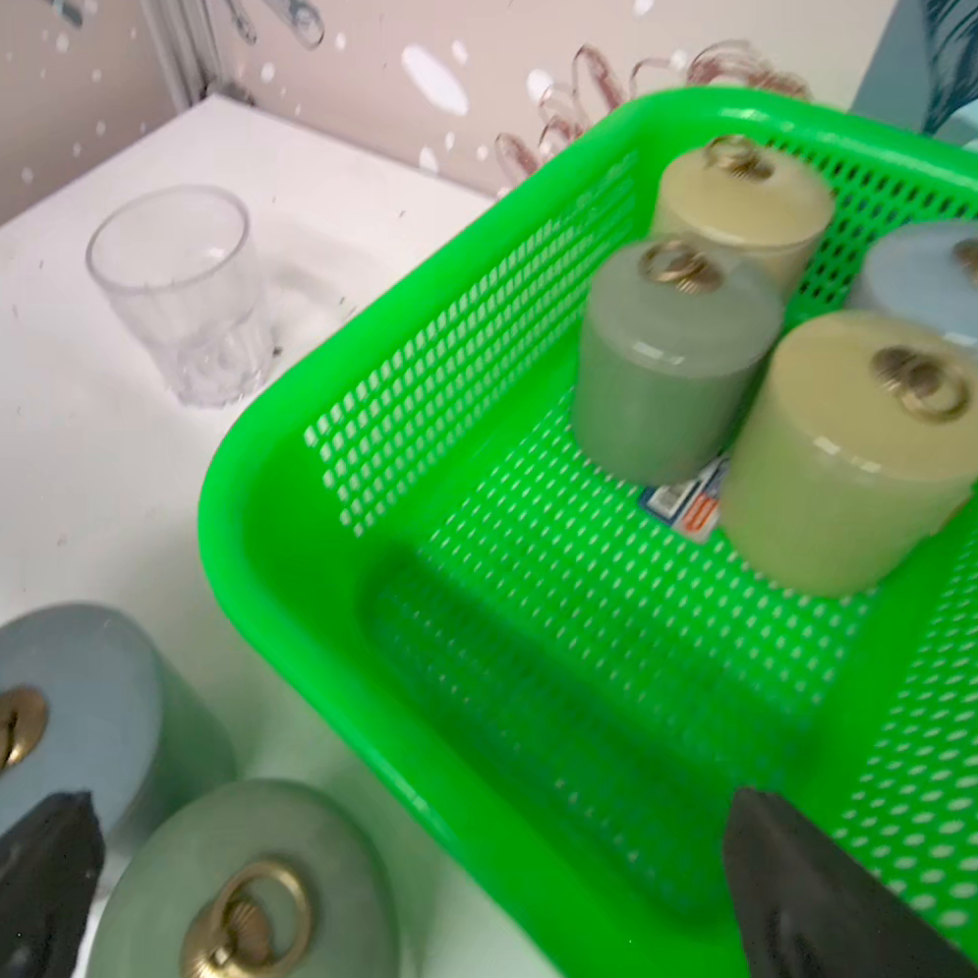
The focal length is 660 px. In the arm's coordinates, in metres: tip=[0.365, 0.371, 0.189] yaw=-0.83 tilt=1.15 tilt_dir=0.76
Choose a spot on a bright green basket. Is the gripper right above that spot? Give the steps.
Bright green basket: pixel (556, 664)
Going straight down, the gripper lands at: (429, 949)
Gap right in the image ≈ 0.055 m
Gap up in the image ≈ 0.093 m
Image right, in the arm's axes = (cos(yaw), sin(yaw)) = (cos(-0.83), sin(-0.83)) = (0.675, -0.738)
Image up, in the arm's axes = (-sin(yaw), cos(yaw)) = (0.738, 0.675)
Move = gap right * image right + gap up * image up = 0.055 * (0.675, -0.738) + 0.093 * (0.738, 0.675) = (0.106, 0.022) m
Target = tip + move = (0.365, 0.371) + (0.106, 0.022) = (0.471, 0.393) m
Distance to move = sqrt(0.106^2 + 0.022^2) = 0.108 m
Lined up (within 0.02 m)? 0.108 >= 0.02, so no
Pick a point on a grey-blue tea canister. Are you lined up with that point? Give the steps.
Grey-blue tea canister: pixel (969, 279)
Going straight down, the gripper lands at: (429, 949)
Gap right in the image ≈ 0.223 m
Gap up in the image ≈ 0.201 m
Image right, in the arm's axes = (cos(yaw), sin(yaw)) = (cos(-0.83), sin(-0.83)) = (0.675, -0.738)
Image up, in the arm's axes = (-sin(yaw), cos(yaw)) = (0.738, 0.675)
Move = gap right * image right + gap up * image up = 0.223 * (0.675, -0.738) + 0.201 * (0.738, 0.675) = (0.299, -0.029) m
Target = tip + move = (0.365, 0.371) + (0.299, -0.029) = (0.664, 0.342) m
Distance to move = sqrt(0.299^2 + (-0.029)^2) = 0.300 m
Lined up (within 0.02 m)? 0.300 >= 0.02, so no
